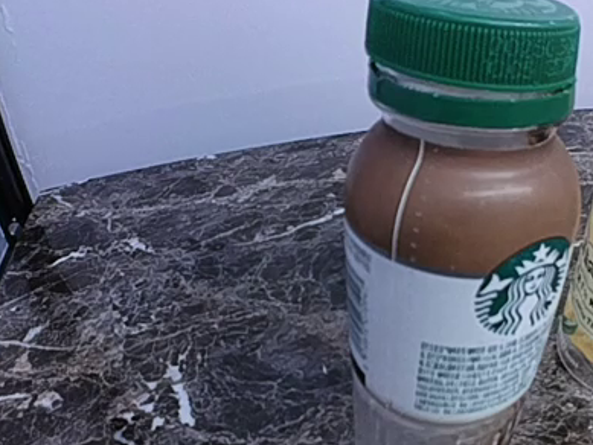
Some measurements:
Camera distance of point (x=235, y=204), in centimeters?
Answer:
36.5cm
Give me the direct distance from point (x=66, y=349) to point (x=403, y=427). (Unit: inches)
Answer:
8.1in
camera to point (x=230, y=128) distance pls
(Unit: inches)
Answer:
18.0in
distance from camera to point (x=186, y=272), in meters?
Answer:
0.306m
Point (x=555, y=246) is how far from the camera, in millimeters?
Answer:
91mm
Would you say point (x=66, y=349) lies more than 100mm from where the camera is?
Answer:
yes
